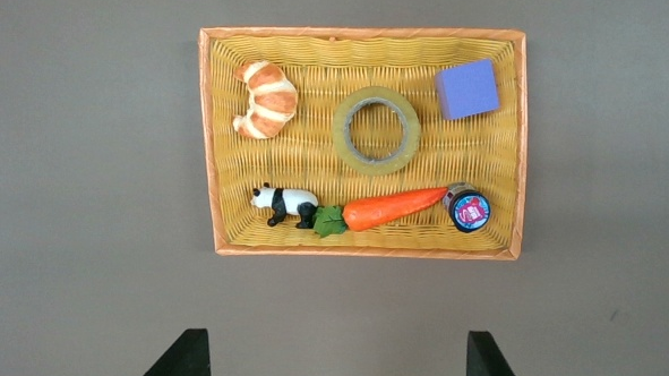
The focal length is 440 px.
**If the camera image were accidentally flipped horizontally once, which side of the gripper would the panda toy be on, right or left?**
Right.

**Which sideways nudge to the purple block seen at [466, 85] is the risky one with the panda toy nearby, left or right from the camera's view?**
Left.

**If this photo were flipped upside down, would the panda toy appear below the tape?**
No.

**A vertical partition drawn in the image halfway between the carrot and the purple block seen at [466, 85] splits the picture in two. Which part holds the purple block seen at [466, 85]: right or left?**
Right.

